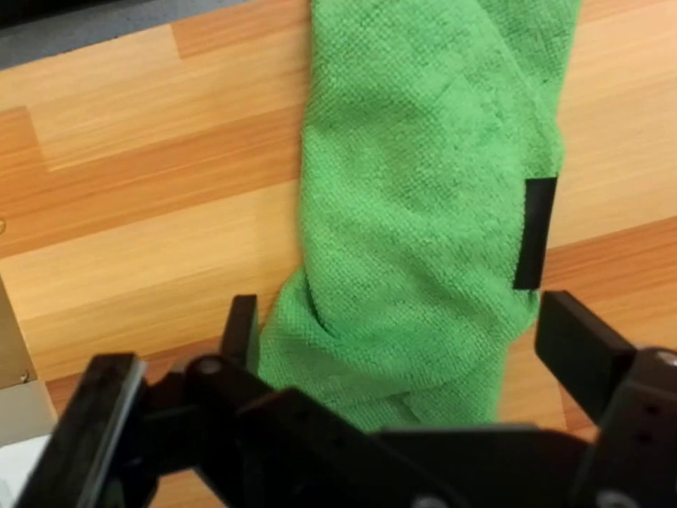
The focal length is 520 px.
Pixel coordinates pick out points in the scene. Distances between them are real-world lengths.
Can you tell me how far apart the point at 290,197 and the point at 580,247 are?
0.440ft

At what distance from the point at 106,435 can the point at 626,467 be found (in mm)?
84

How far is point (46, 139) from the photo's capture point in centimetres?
22.1

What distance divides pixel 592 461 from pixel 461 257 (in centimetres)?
14.6

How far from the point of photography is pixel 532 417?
257 mm

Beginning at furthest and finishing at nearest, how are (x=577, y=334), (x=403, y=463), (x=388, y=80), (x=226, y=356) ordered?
(x=388, y=80), (x=577, y=334), (x=226, y=356), (x=403, y=463)

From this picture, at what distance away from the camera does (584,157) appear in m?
0.235

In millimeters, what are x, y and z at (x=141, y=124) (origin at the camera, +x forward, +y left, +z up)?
(222, 86, 56)

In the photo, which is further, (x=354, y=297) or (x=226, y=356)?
(x=354, y=297)

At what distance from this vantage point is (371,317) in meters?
0.227

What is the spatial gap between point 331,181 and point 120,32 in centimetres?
71.1

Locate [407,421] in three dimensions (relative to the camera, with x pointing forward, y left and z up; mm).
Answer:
(249, -33, -80)

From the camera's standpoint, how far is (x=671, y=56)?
0.756ft

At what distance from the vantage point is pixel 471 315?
23.1 cm

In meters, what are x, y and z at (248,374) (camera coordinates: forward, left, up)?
(0.113, 0.020, -0.026)

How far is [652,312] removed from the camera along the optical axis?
9.81 inches

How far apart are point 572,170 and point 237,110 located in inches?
5.94

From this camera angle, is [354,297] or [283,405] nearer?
[283,405]

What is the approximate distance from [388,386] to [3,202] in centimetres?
19.0

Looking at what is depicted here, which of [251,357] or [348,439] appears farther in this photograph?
[251,357]

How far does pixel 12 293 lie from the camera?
0.230 metres

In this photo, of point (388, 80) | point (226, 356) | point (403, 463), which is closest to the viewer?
point (403, 463)

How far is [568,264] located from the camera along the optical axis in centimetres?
24.3
